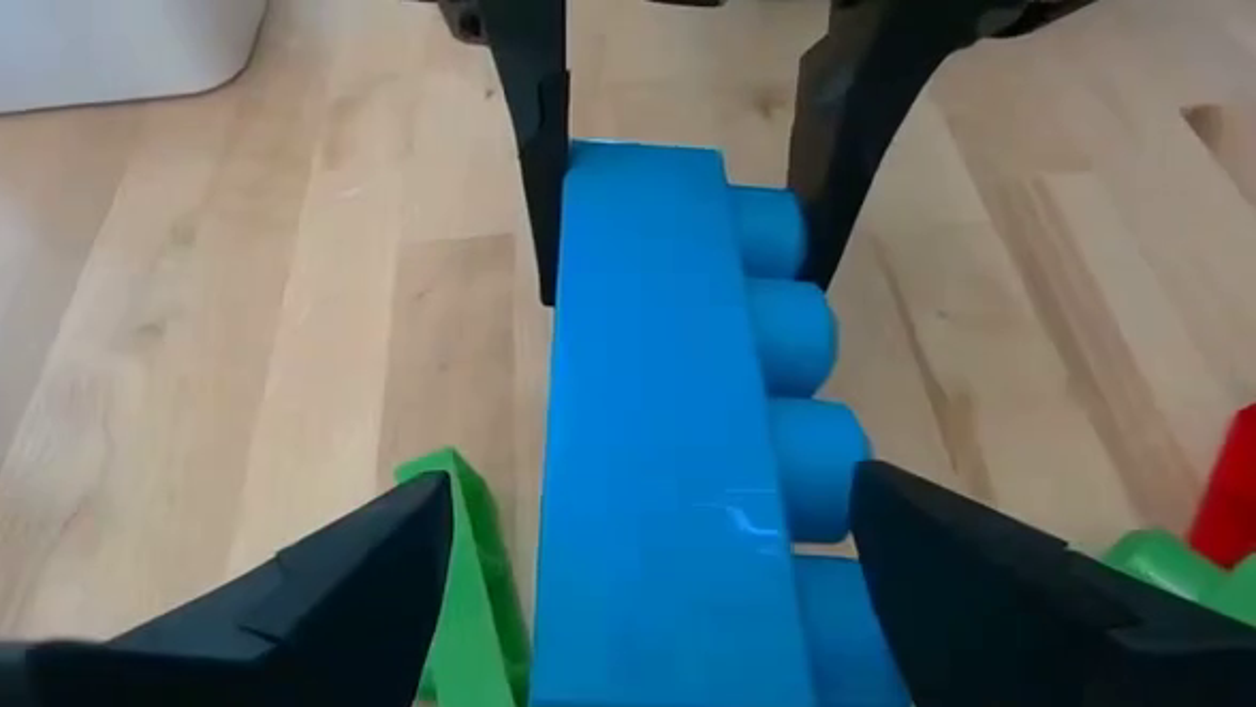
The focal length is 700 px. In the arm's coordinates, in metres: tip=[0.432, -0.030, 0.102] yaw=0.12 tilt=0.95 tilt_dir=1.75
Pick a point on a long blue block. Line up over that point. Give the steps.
Long blue block: at (703, 661)
Going straight down, the gripper lands at: (642, 512)
Gap right in the picture ~ 0.006 m
Gap up in the picture ~ -0.026 m
Picture right, in the arm's axes = (cos(yaw), sin(yaw)) = (cos(0.12), sin(0.12)) = (0.993, 0.120)
Picture up, in the arm's axes = (-sin(yaw), cos(yaw)) = (-0.120, 0.993)
Move = gap right * picture right + gap up * picture up = 0.006 * (0.993, 0.120) + (-0.026) * (-0.120, 0.993) = (0.009, -0.025) m
New position = tip + move = (0.432, -0.030) + (0.009, -0.025) = (0.441, -0.055) m
Distance to move = sqrt(0.009**2 + (-0.025)**2) = 0.027 m
Already lined up (within 0.02 m)? 0.027 >= 0.02, so no
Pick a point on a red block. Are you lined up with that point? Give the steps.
Red block: at (1220, 524)
Going straight down, the gripper lands at: (642, 512)
Gap right in the picture ~ 0.164 m
Gap up in the picture ~ 0.033 m
Picture right, in the arm's axes = (cos(yaw), sin(yaw)) = (cos(0.12), sin(0.12)) = (0.993, 0.120)
Picture up, in the arm's axes = (-sin(yaw), cos(yaw)) = (-0.120, 0.993)
Move = gap right * picture right + gap up * picture up = 0.164 * (0.993, 0.120) + 0.033 * (-0.120, 0.993) = (0.159, 0.052) m
New position = tip + move = (0.432, -0.030) + (0.159, 0.052) = (0.591, 0.022) m
Distance to move = sqrt(0.159**2 + 0.052**2) = 0.167 m
Lined up (within 0.02 m)? 0.167 >= 0.02, so no
